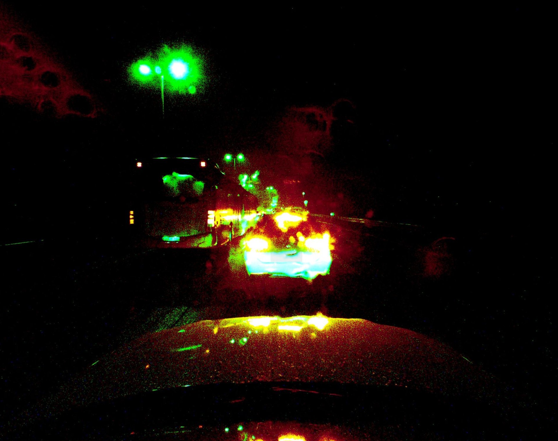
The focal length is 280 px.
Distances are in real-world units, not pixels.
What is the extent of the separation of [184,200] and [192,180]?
624mm

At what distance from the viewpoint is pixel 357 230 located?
762 inches

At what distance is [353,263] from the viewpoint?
792 centimetres

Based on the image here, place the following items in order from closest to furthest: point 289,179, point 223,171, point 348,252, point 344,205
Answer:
point 289,179 < point 348,252 < point 223,171 < point 344,205

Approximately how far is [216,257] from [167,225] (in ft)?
5.89

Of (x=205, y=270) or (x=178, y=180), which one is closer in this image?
(x=205, y=270)

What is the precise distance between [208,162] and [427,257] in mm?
7182

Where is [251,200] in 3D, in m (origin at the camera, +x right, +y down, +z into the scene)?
(-2.06, -1.48, 21.32)

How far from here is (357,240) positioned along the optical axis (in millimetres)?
13335

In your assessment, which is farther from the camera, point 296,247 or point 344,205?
point 344,205

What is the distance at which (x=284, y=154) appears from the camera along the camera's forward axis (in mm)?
5194

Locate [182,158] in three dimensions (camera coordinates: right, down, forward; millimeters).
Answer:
(-2815, -1786, 8239)

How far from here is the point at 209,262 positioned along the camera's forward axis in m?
8.39

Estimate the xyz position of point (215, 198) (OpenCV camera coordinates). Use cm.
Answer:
(-190, -64, 844)

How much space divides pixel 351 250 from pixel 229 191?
5.10m

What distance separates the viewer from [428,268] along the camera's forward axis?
735 centimetres

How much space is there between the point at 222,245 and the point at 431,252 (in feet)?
23.3

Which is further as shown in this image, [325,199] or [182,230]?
[325,199]

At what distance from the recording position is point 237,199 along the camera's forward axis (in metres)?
13.8

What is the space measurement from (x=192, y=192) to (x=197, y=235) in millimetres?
1236

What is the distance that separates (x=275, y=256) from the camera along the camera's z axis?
206 inches

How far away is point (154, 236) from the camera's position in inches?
325

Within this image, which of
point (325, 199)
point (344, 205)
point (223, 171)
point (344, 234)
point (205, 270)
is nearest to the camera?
point (205, 270)
